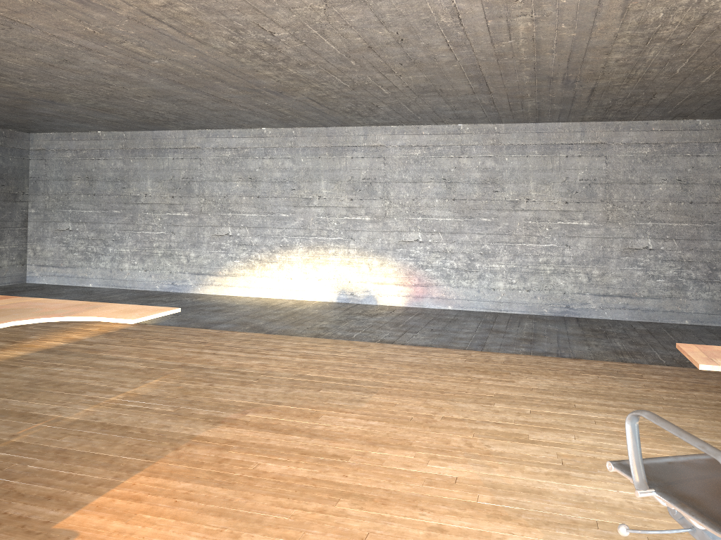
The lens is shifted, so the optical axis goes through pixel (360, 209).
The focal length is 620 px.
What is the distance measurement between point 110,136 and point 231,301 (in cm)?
367

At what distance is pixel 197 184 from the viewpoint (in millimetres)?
9847

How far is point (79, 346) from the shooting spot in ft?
18.0

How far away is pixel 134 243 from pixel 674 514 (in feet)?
31.2

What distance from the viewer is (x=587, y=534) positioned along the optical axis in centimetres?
240

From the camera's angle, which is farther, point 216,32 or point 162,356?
point 162,356

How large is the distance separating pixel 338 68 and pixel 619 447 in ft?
12.2

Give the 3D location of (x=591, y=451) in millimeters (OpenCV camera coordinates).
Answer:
(1210, 1269, 3252)

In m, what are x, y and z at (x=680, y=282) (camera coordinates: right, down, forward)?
(4.07, 0.92, 7.90)

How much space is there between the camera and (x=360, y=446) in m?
3.25

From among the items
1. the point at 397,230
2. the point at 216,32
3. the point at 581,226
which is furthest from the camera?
the point at 397,230

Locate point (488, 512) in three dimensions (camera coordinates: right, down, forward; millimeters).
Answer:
(525, 1248, 2554)

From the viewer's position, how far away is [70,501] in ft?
8.45

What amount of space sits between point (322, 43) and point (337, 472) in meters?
3.10

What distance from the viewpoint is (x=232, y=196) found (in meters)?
9.68

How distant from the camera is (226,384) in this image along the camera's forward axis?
437cm

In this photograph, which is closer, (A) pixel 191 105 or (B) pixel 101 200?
(A) pixel 191 105

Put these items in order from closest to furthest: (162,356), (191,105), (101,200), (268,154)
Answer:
(162,356) → (191,105) → (268,154) → (101,200)

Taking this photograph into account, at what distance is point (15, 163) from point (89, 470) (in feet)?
29.8

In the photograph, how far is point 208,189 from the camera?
32.1 ft

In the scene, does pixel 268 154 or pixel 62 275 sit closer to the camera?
pixel 268 154

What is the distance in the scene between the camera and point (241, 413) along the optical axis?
3.75 m

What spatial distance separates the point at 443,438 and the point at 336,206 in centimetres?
599
